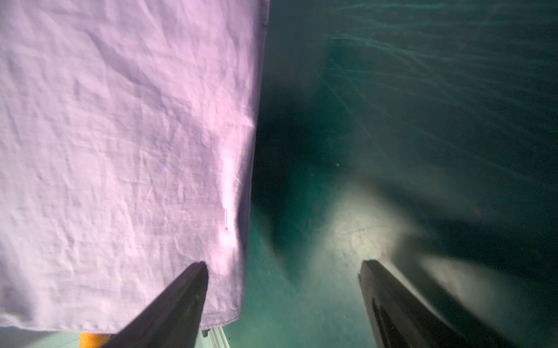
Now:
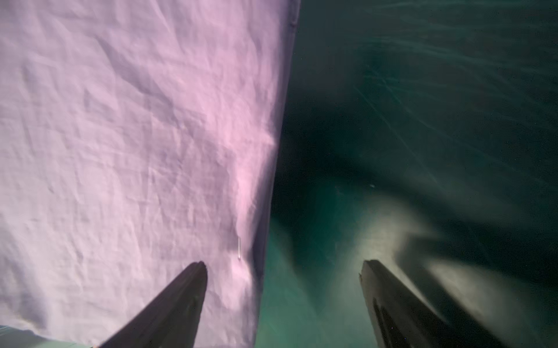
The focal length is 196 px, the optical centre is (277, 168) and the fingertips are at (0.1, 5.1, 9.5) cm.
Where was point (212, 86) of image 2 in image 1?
[196, 76]
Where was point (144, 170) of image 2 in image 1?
[135, 153]
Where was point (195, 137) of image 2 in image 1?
[182, 122]
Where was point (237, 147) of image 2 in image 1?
[220, 129]
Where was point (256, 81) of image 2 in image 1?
[235, 72]
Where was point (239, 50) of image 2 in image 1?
[219, 45]
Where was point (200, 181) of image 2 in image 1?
[188, 161]
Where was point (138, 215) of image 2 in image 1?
[130, 195]
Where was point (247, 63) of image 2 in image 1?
[227, 56]
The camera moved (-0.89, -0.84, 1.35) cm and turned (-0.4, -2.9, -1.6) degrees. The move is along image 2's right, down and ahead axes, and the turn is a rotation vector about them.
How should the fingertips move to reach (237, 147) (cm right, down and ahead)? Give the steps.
Match in image 1: (220, 129)
Lens distortion: small, but non-square pixels can throw off triangulation
Estimated depth ≈ 10.1 cm
Right of the camera = (x - centre x) × depth / focal length = (237 - 277) × 10.1 / 196 = -2.1 cm
Down from the camera = (y - centre y) × depth / focal length = (147 - 168) × 10.1 / 196 = -1.1 cm
From the fingertips = (right, down, depth) - fingertips = (-2.1, -1.1, 10.1) - (0.1, 5.1, 9.5) = (-2.2, -6.2, 0.6) cm
Between the fingers? no
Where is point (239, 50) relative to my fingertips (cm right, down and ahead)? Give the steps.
Match in image 1: (219, 45)
Lens distortion: small
Corrected for the turn = (219, 45) rotated by (0.4, 2.9, 1.6) degrees = (233, 43)
Disparity in y = 43 - 50 = -7 px, too small to triangulate
Estimated depth ≈ 8.2 cm
Right of the camera ≈ -1.6 cm
Down from the camera ≈ -4.6 cm
From the fingertips = (right, down, depth) - fingertips = (-1.6, -4.6, 8.2) - (0.1, 5.1, 9.5) = (-1.7, -9.7, -1.3) cm
Between the fingers? no
